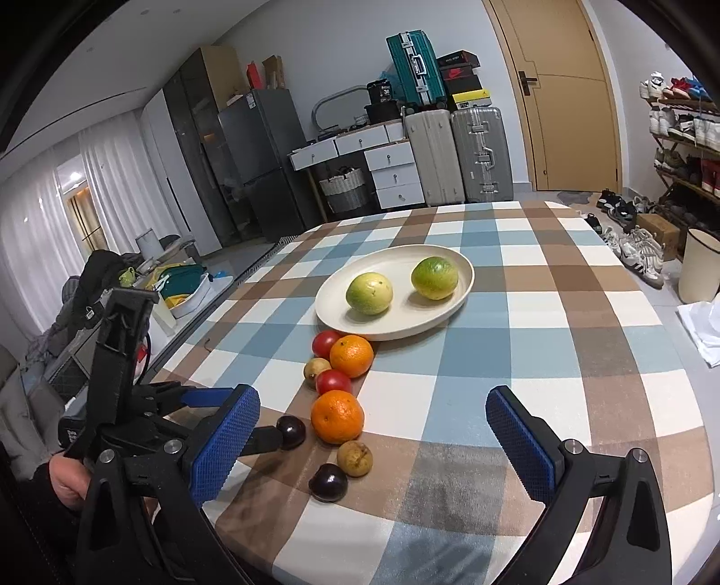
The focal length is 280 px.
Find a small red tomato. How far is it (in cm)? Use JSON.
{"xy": [328, 380], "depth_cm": 24.7}
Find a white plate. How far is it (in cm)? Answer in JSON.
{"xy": [411, 313], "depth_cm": 34.3}
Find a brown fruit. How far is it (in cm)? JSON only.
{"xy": [353, 453], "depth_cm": 18.4}
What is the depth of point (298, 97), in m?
2.180
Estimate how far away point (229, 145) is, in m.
2.224
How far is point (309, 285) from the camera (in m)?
0.497
